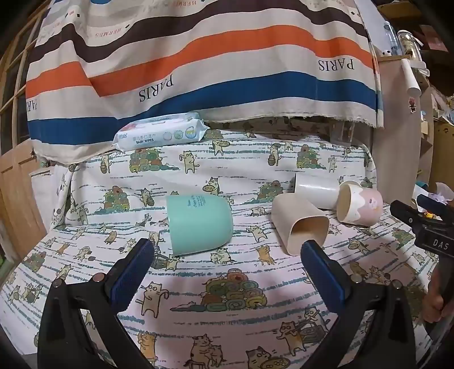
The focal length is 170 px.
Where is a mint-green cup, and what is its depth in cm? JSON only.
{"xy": [198, 222], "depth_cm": 22.1}
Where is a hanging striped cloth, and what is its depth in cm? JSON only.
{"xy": [198, 56], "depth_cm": 33.5}
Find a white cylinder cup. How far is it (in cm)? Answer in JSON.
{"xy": [316, 190], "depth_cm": 35.5}
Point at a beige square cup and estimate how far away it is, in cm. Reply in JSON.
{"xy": [300, 227], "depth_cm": 28.0}
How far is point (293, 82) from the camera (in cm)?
32.2
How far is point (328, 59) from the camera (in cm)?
33.5
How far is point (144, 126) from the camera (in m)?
0.33
